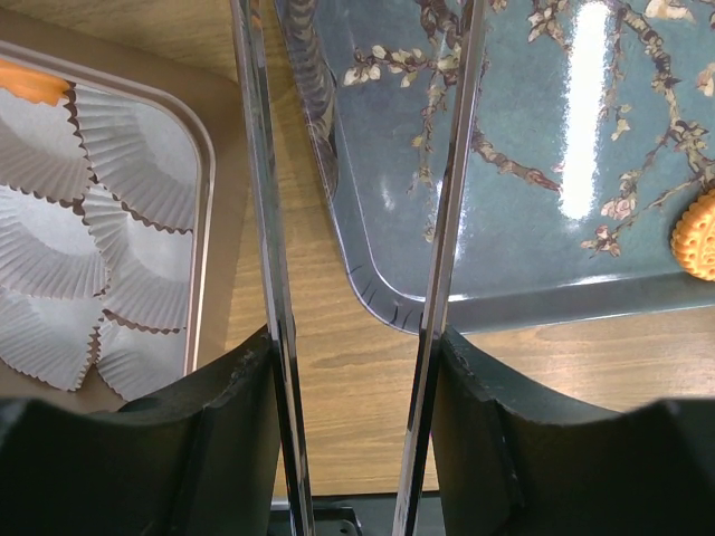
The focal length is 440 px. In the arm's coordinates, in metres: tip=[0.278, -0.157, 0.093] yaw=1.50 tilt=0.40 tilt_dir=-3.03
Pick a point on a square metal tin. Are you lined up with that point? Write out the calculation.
Square metal tin: at (199, 223)
Going straight down, the gripper lands at: (369, 231)
Gap right in the picture ~ -0.063 m
Gap up in the picture ~ 0.024 m
Picture right, in the arm's axes = (cos(yaw), sin(yaw)) = (cos(1.50), sin(1.50)) = (0.071, 0.997)
Picture up, in the arm's axes = (-sin(yaw), cos(yaw)) = (-0.997, 0.071)
Move = gap right * picture right + gap up * picture up = -0.063 * (0.071, 0.997) + 0.024 * (-0.997, 0.071) = (-0.028, -0.061) m
Goal = tip + move = (0.278, -0.157) + (-0.028, -0.061) = (0.250, -0.218) m
Length of the move = sqrt((-0.028)**2 + (-0.061)**2) = 0.067 m
Lined up (within 0.02 m)? 0.067 >= 0.02, so no
